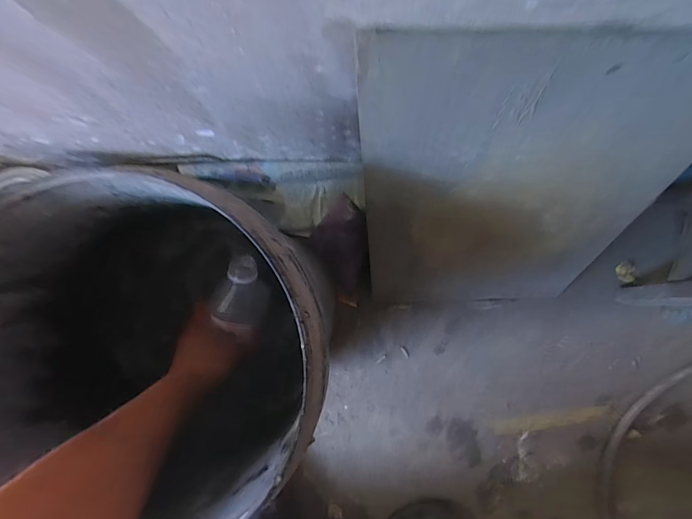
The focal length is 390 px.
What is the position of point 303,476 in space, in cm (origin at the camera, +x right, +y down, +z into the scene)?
(-6.6, 35.5, 64.5)

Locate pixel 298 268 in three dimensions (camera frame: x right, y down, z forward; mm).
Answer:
(-36, 7, 315)

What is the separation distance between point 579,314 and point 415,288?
0.287 m

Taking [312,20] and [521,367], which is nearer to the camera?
[312,20]

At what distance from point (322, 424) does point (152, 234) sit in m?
0.396

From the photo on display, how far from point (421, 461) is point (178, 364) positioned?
0.430m

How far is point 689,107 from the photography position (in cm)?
27.9

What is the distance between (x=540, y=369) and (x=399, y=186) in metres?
0.456

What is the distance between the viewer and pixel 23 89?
0.381m

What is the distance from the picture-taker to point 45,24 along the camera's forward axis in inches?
10.69

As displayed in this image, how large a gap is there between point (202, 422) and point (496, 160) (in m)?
0.406

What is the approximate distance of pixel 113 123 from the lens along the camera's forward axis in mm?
455

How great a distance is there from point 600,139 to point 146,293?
0.539 meters

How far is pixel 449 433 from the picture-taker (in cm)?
64.1

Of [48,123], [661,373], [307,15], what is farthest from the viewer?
[661,373]

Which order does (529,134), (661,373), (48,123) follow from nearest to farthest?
(529,134) < (48,123) < (661,373)

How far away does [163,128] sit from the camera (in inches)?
18.80

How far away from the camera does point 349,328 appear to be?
25.79 inches

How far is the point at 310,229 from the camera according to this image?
64.3 cm

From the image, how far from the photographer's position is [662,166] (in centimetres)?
33.9

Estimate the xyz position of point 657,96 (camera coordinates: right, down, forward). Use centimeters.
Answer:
(23.8, -12.4, 27.2)

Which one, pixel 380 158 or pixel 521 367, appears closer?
pixel 380 158

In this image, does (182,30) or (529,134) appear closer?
(182,30)
